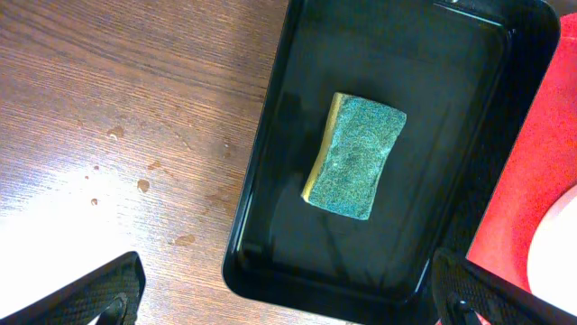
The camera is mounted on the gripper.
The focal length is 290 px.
Prompt: Planning a pinch grasp on the green sponge: how wide is it (millimetres)?
Response: ~52 mm

Prompt: Let me know the length of the green sponge. (Unit: millimetres)
Response: ~93 mm

Prompt: How much distance lies between the green sponge @ (365, 123) and the black tray @ (445, 60), point to point (millimetres)?
Response: ~92 mm

